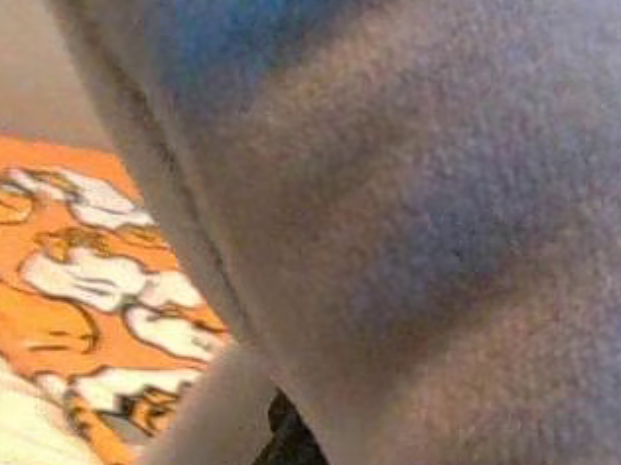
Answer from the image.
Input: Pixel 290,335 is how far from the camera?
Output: Looks like 2.5 in.
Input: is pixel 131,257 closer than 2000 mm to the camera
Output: yes
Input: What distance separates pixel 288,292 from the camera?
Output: The depth is 2.5 in.
